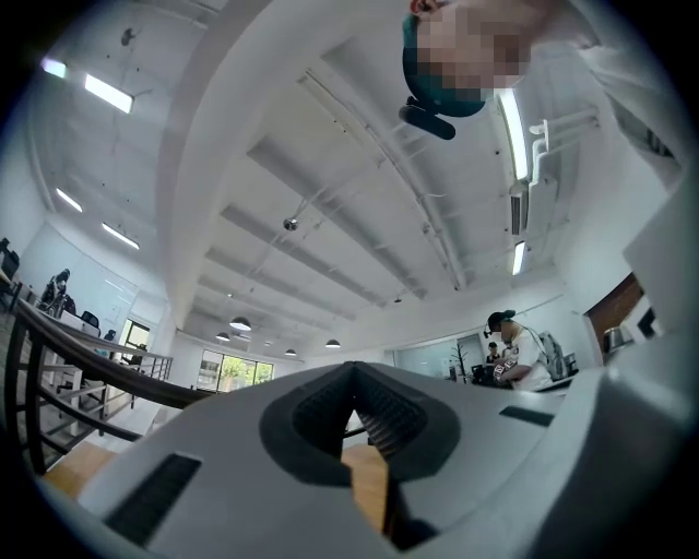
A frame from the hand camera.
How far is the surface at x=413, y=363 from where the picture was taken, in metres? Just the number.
5.182
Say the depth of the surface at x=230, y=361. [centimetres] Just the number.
589.0
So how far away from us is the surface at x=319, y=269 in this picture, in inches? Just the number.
155.2
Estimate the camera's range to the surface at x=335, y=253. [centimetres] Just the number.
369.5
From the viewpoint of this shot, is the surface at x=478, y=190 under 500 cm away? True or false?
true
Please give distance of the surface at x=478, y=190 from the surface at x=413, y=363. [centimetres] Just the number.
535.8
